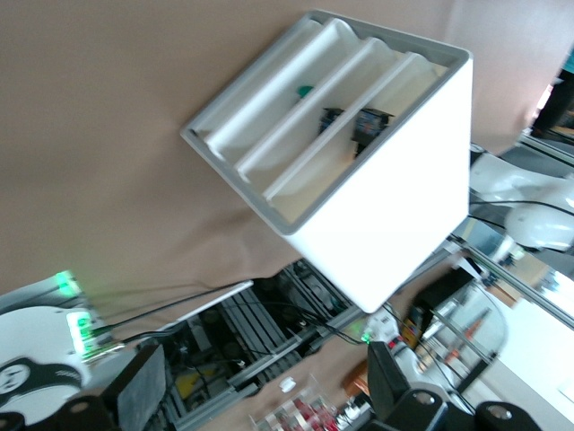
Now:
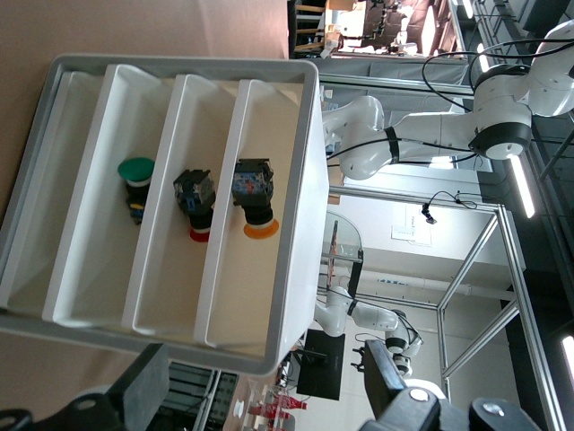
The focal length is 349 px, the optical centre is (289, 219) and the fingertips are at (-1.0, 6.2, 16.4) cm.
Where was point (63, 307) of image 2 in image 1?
[217, 143]
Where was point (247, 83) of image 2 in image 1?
[409, 54]
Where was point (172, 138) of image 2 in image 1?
[339, 75]
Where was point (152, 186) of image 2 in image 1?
[302, 100]
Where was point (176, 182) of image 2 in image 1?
[325, 109]
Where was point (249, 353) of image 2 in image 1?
[286, 218]
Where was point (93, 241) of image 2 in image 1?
[255, 123]
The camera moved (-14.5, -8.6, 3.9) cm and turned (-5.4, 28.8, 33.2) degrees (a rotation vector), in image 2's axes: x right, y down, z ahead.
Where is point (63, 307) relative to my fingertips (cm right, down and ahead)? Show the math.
In image 1: (217, 143)
Lens distortion: small
Without the rotation = (217, 143) rotated by (5.4, -28.8, -33.2) degrees = (-60, 211)
Shift in x = -60 − 63 = -123 px
Pixels from centre = -60 − 289 = -349 px
Depth = (focal length × move right − pixels from centre × move ahead) / shift = (349 × (-14.5) − (-349) × 3.9) / (-123) = (-5060.5 − (-1361.1)) / (-123) = -3699.4 / (-123) = 30.1 cm
Right of the camera ≈ -19.8 cm
Down from the camera ≈ 7.7 cm
Offset = (right, down, depth) − fingertips = (-19.8, 7.7, 30.1) − (-1.0, 6.2, 16.4) = (-18.8, 1.5, 13.7) cm
Between the fingers? no
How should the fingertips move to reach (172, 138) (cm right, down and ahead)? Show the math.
In image 1: (339, 75)
Lens distortion: small
Without the rotation = (339, 75) rotated by (5.4, -28.8, -33.2) degrees = (48, 66)
Shift in x = 48 − 172 = -124 px
Pixels from centre = 48 − 289 = -241 px
Depth = (focal length × move right − pixels from centre × move ahead) / shift = (349 × (-14.5) − (-241) × 3.9) / (-124) = (-5060.5 − (-939.9)) / (-124) = -4120.6 / (-124) = 33.2 cm
Right of the camera = (x − centre x) × depth / focal length = (172 − 289) × 33.2 / 349 = -11.1 cm
Down from the camera = (y − centre y) × depth / focal length = (138 − 219) × 33.2 / 349 = -7.7 cm
Offset = (right, down, depth) − fingertips = (-11.1, -7.7, 33.2) − (-1.0, 6.2, 16.4) = (-10.1, -13.9, 16.8) cm
Between the fingers? no
